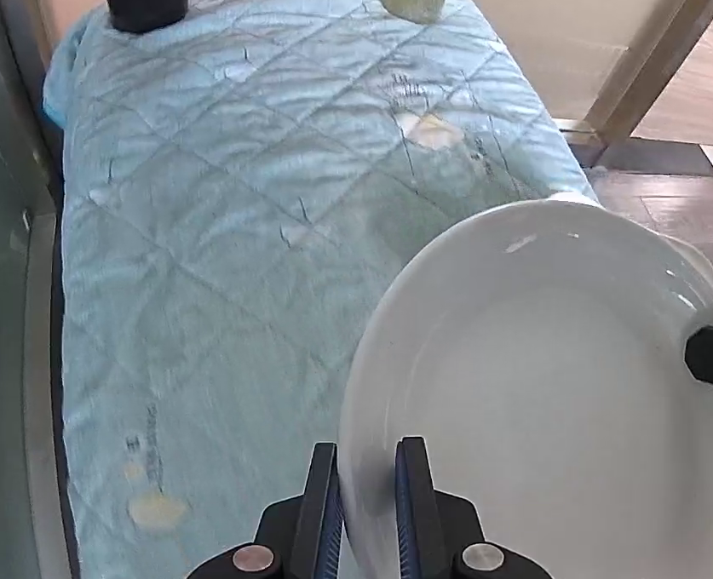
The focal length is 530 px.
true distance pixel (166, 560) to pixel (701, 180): 179.3 cm
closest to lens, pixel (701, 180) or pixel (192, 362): pixel (192, 362)
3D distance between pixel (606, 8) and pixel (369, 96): 73.5 cm
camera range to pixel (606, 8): 93.5 cm
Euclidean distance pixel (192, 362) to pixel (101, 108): 32.1 cm
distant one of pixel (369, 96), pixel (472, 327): pixel (369, 96)
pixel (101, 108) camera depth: 52.1 cm
